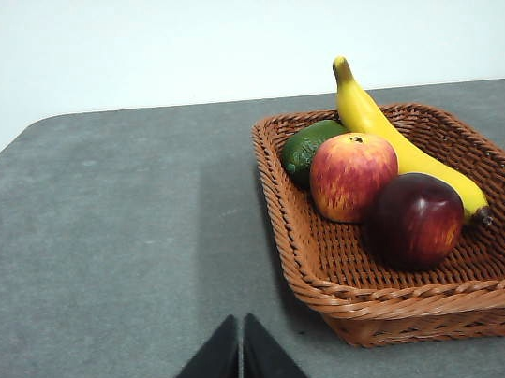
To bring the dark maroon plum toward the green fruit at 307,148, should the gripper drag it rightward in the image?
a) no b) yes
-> a)
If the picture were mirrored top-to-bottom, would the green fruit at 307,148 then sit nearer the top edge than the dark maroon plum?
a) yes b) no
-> b)
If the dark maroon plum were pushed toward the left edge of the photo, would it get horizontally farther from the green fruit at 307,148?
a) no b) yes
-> a)
